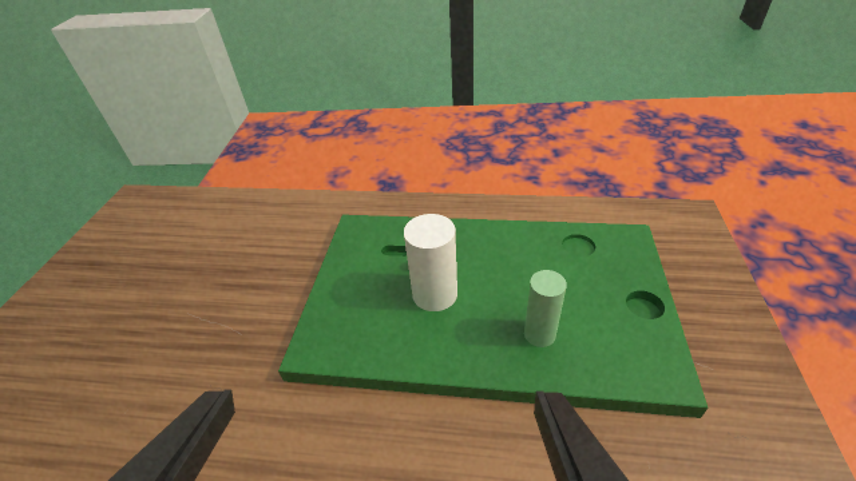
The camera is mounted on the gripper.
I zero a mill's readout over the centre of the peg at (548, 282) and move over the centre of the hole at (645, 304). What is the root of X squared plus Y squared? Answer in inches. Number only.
2.5
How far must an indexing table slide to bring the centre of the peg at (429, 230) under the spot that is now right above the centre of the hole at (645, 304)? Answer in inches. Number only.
4.6
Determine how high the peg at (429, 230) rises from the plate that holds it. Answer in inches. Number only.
2.0
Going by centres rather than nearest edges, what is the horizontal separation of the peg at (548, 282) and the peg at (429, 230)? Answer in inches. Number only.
2.5
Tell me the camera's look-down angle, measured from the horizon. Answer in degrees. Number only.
43
